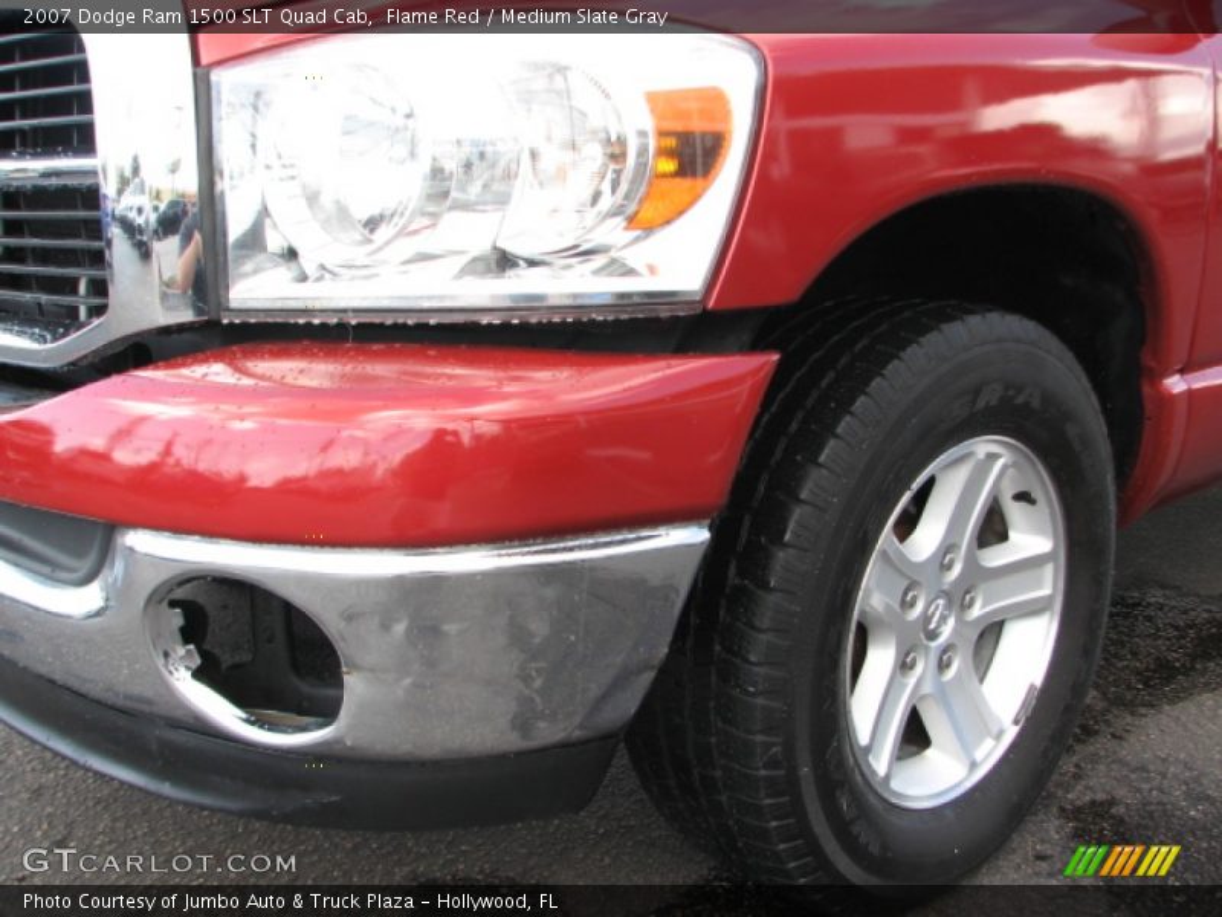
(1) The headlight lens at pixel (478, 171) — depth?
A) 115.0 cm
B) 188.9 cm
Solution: B
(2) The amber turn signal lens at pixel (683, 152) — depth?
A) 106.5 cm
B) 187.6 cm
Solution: B
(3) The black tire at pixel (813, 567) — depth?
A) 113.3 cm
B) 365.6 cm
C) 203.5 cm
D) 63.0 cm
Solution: C
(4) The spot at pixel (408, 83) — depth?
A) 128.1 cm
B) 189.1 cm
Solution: B
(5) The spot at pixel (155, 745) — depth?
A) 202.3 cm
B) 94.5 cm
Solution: A
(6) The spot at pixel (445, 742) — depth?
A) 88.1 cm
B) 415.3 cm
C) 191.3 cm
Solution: C
